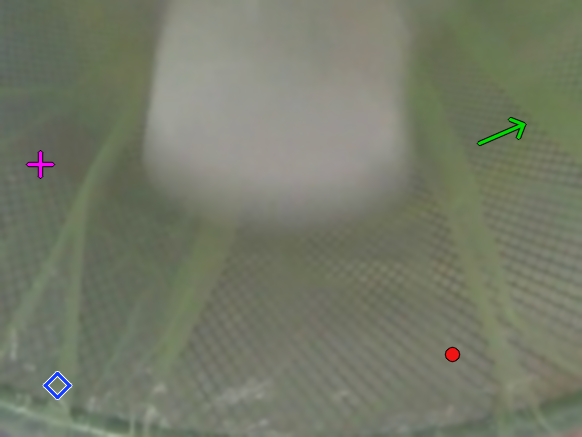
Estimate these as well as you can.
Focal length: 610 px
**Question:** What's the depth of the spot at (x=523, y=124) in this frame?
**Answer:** about 18.3 cm

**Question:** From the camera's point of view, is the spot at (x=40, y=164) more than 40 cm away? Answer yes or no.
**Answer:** no

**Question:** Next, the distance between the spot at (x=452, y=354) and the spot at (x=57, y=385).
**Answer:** about 9.1 cm

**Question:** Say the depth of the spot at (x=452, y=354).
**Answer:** about 14.5 cm

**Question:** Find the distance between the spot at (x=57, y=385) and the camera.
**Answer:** about 14.2 cm

